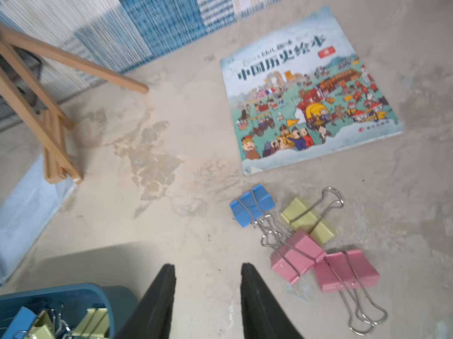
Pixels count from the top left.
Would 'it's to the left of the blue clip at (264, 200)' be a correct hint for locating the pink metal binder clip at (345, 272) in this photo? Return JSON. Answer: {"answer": "no"}
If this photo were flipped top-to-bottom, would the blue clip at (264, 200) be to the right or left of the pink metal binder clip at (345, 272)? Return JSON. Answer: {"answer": "left"}
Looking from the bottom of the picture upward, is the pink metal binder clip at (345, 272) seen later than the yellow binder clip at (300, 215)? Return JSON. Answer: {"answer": "no"}
